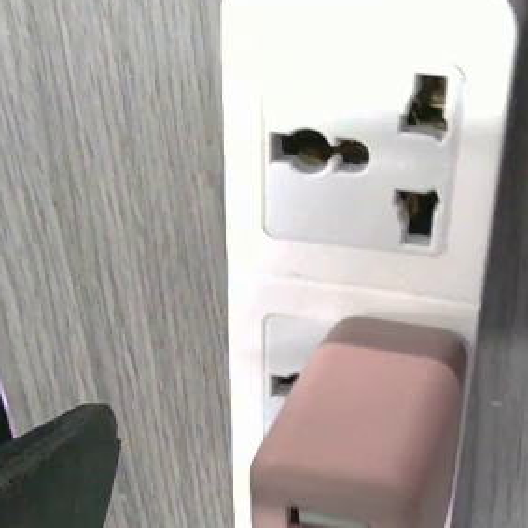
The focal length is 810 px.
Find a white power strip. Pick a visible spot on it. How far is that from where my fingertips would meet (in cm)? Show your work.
Where the fingertips would meet: at (341, 427), depth ≈ 14.9 cm
White power strip: at (370, 43), depth ≈ 12.9 cm
Forward = object depth − fingertip depth = 12.9 − 14.9 = -2.0 cm
Right of the fingertips ≈ 0.5 cm
Down from the fingertips ≈ -6.4 cm
Straight-line distance = √(forward² + right² + down²) = √((-2.0)² + 0.5² + (-6.4)²) = 6.7 cm
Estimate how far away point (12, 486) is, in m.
0.106
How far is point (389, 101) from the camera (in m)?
0.133
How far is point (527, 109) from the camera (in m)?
0.159
